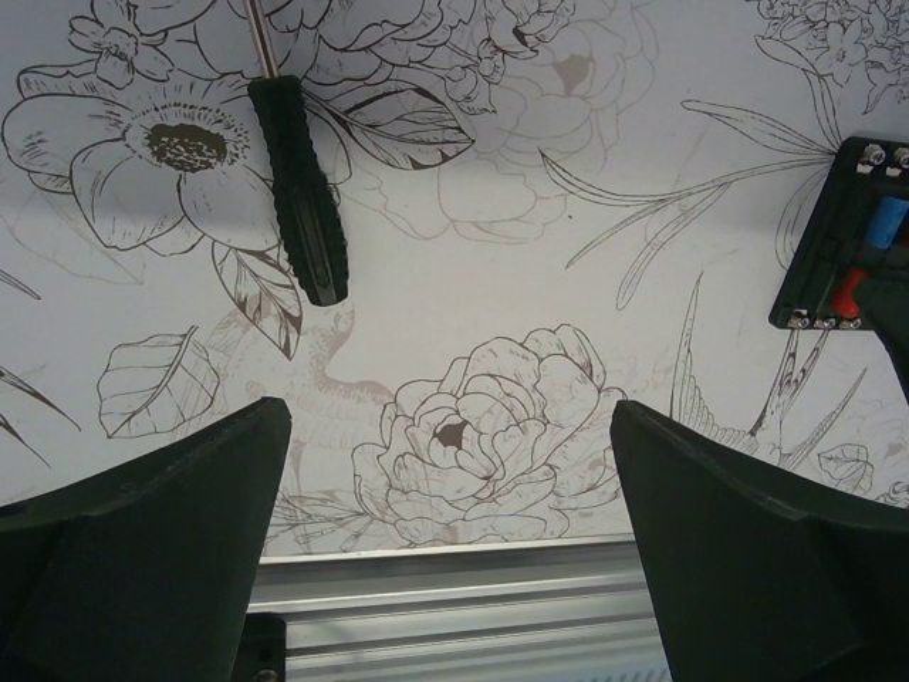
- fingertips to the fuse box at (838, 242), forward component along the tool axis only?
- approximately 9.9 cm
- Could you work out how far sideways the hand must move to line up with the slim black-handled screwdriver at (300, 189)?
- 4.3 cm left
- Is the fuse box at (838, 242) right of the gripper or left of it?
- right
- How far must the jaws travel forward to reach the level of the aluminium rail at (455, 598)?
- approximately 0.6 cm
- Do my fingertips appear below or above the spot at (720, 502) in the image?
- above
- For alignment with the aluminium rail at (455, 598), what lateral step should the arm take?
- 0.6 cm right
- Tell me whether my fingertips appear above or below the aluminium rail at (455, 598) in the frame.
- above
